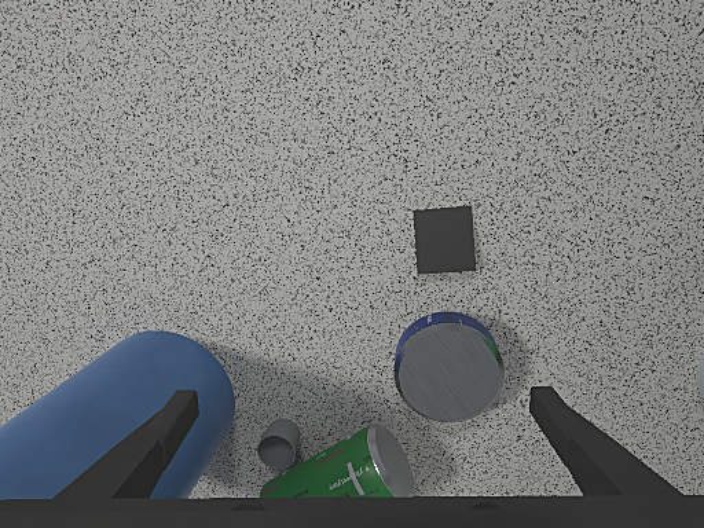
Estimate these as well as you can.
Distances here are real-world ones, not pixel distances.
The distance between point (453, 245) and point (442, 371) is 4 inches.
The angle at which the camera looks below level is 74 degrees.
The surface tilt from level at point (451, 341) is 0 degrees.
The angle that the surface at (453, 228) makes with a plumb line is 78 degrees.
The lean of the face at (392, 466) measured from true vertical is 1 degree.
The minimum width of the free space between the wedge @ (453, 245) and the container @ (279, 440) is 7 inches.
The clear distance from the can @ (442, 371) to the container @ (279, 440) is 4 inches.
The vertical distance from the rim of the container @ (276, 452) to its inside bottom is 1 inch.
